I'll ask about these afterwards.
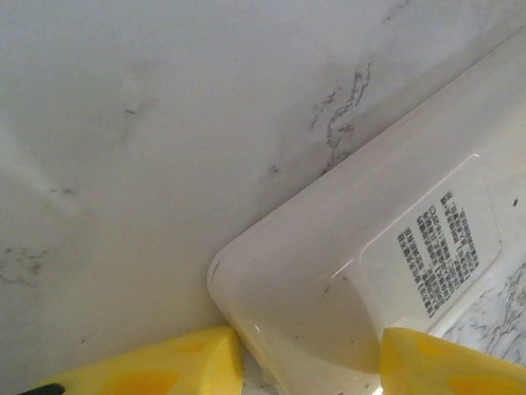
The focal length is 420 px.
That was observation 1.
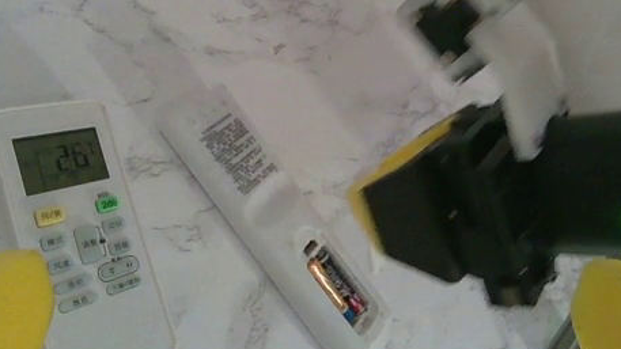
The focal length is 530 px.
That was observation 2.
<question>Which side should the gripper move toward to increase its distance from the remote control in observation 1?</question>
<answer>left</answer>
